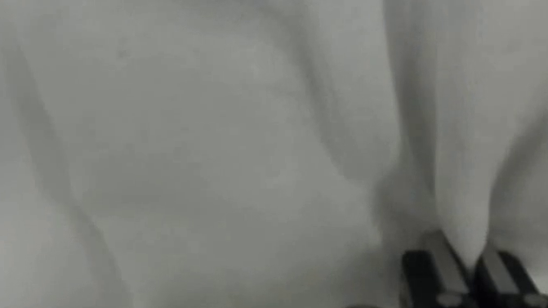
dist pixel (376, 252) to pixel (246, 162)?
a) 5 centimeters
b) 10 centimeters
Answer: a
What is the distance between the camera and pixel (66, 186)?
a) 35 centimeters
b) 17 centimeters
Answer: b
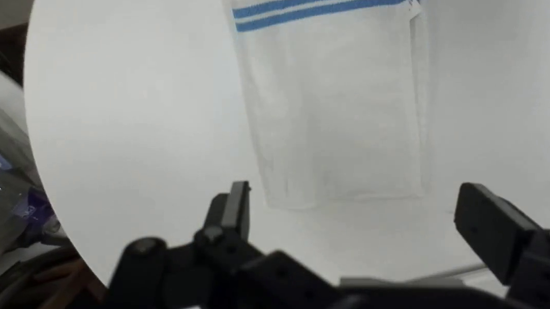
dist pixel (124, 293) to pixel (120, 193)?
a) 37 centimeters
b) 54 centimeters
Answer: b
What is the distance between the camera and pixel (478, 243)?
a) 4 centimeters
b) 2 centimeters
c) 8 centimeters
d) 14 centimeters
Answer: d
